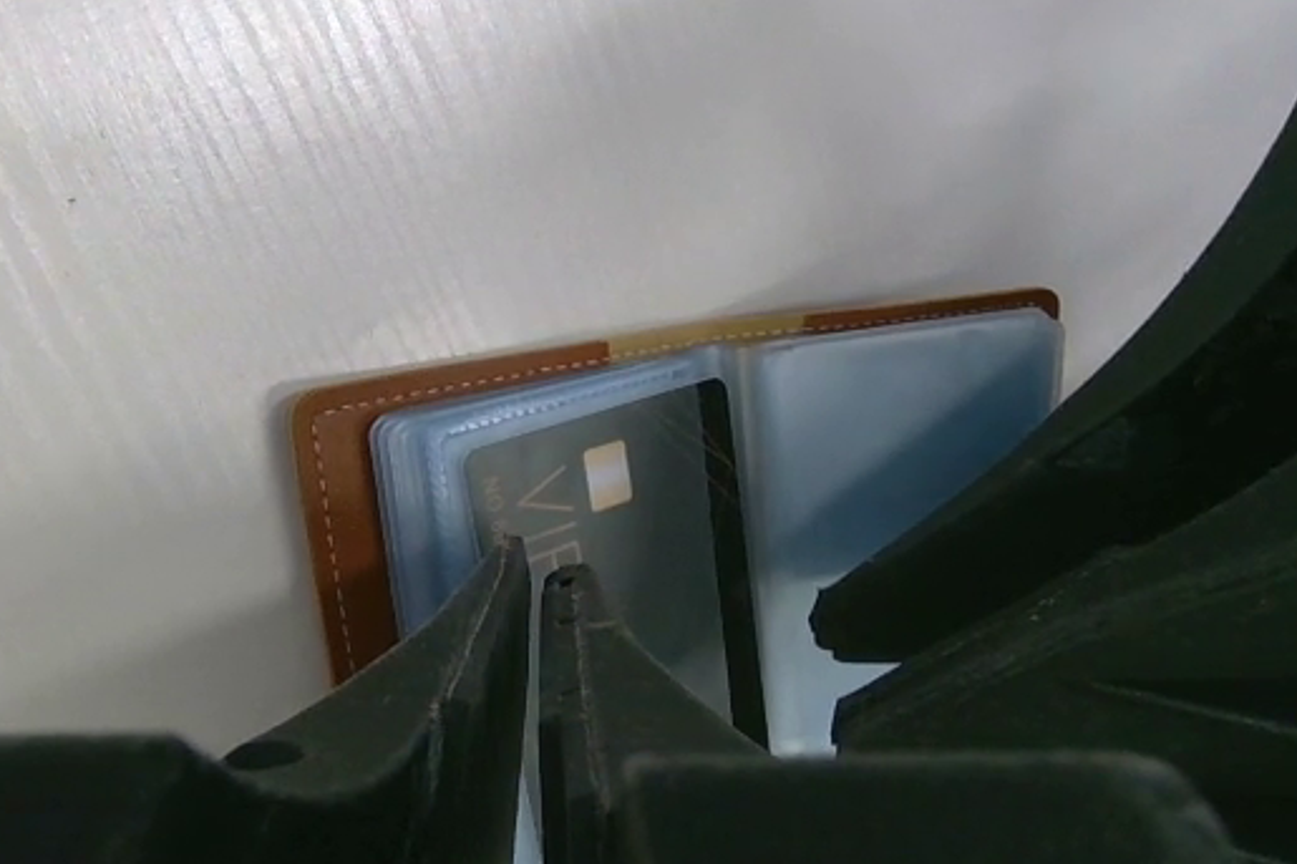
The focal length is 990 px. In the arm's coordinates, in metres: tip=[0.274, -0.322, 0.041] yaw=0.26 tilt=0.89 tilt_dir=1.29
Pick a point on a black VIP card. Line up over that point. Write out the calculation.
Black VIP card: pixel (623, 489)
Spot straight below the gripper: (510, 577)
Gap right in the picture ≈ 0.027 m
Gap up in the picture ≈ 0.011 m
Picture right, in the arm's axes = (cos(yaw), sin(yaw)) = (cos(0.26), sin(0.26)) = (0.966, 0.257)
Picture up, in the arm's axes = (-sin(yaw), cos(yaw)) = (-0.257, 0.966)
Move = gap right · picture right + gap up · picture up = 0.027 · (0.966, 0.257) + 0.011 · (-0.257, 0.966) = (0.023, 0.018) m
Goal = tip + move = (0.274, -0.322) + (0.023, 0.018) = (0.297, -0.304) m
Distance to move = √(0.023² + 0.018²) = 0.029 m
Lined up to begin with (within 0.02 m)? 0.029 ≥ 0.02, so no
